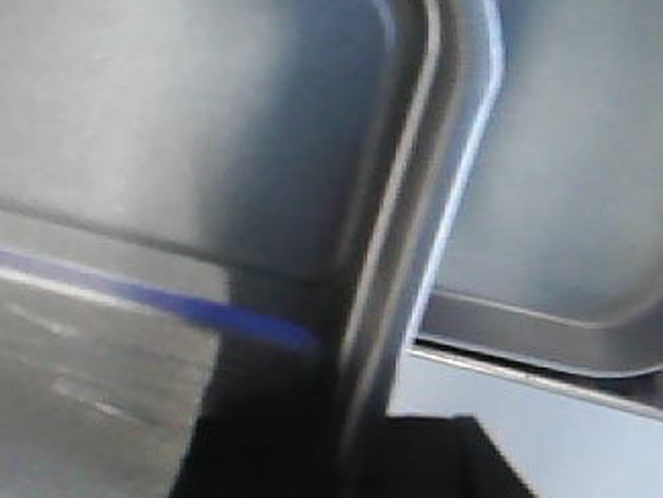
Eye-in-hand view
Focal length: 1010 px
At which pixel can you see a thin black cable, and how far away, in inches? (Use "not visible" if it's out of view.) not visible
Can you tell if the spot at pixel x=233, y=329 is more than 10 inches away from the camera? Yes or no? No
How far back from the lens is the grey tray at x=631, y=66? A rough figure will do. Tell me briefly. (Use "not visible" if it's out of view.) Roughly 10 inches from the viewpoint.
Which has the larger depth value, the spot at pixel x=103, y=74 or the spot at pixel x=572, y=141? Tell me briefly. It's the spot at pixel x=572, y=141.
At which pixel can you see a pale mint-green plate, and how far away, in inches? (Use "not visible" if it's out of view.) not visible
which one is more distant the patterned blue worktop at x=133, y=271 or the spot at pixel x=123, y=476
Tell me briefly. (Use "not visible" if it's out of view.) not visible
